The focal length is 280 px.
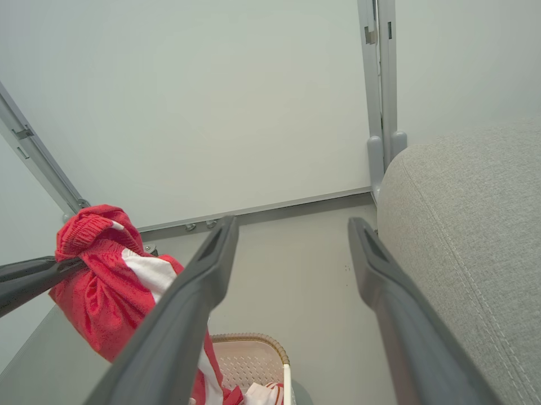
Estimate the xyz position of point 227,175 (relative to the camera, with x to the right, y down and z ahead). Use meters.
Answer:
(-0.131, -0.083, 0.864)

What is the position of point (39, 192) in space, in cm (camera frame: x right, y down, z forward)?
(-64.9, -2.9, 78.2)

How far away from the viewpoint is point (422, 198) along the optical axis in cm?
34.6

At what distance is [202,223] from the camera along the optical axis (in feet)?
3.533

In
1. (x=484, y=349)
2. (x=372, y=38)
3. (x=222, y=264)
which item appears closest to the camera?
(x=222, y=264)

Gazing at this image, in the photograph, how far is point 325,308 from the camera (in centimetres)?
62.7

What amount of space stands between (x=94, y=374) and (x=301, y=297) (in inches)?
20.78

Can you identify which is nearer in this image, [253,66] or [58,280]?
[58,280]

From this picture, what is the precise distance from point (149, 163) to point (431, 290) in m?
0.825

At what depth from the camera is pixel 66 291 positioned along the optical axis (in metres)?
0.261

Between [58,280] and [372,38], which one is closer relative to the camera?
[58,280]

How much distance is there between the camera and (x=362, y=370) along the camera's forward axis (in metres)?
0.499

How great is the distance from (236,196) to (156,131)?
0.993ft

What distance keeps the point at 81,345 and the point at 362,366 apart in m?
0.725

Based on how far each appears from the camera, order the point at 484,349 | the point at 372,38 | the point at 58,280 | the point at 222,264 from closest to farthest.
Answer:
the point at 222,264
the point at 484,349
the point at 58,280
the point at 372,38

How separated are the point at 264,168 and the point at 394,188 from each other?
1.539ft

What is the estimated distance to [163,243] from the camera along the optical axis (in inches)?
41.02

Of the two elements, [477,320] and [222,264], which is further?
[477,320]

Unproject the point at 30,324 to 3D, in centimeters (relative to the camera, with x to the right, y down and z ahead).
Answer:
(-60.8, 31.0, 69.7)

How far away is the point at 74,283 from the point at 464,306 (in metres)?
0.353

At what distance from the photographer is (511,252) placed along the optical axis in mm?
228

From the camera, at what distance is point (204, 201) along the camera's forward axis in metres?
0.927

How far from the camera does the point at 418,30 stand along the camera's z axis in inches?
23.72
